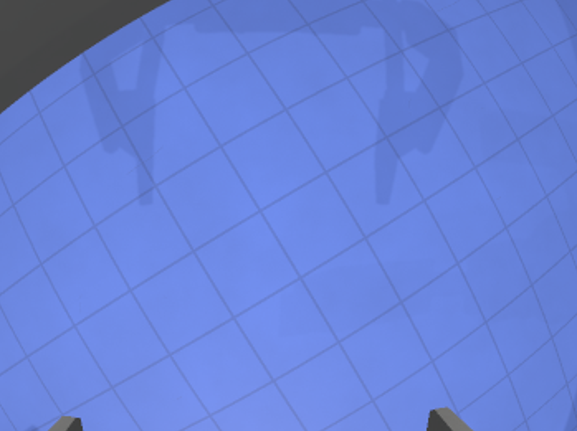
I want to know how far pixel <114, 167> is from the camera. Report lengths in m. 0.216 m
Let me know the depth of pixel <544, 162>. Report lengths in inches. 9.3 in
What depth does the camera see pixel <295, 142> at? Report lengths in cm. 22.4 cm
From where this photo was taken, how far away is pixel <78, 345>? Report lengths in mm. 205 mm
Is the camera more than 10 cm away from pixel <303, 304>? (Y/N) Y
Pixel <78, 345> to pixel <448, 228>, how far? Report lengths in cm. 22.7 cm
